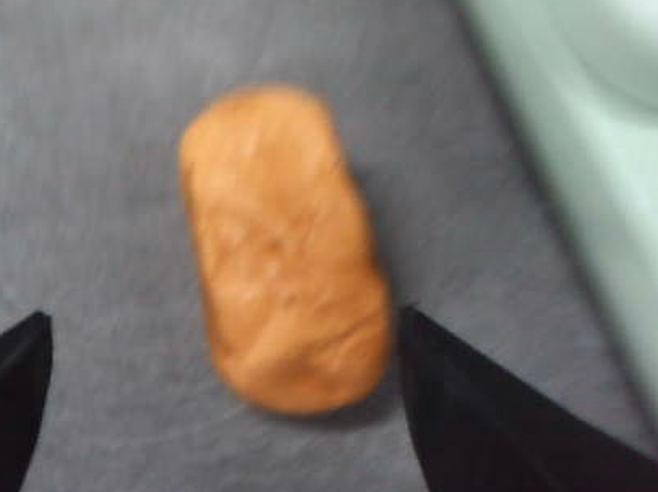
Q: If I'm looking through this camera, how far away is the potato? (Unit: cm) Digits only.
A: 18.3
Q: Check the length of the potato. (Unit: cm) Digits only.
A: 8.8
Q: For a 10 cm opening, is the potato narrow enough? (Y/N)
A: Y
